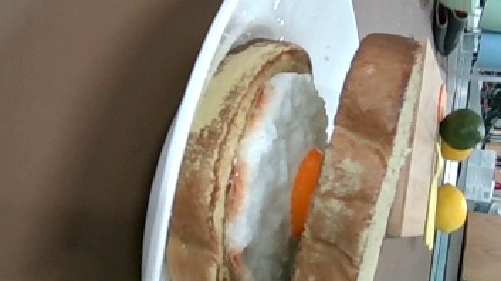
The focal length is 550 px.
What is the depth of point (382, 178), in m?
0.160
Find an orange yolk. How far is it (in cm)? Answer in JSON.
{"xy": [305, 175], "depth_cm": 19.6}
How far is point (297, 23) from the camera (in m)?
0.233
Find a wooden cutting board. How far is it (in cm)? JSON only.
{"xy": [409, 206], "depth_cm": 65.7}
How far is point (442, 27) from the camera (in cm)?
80.7
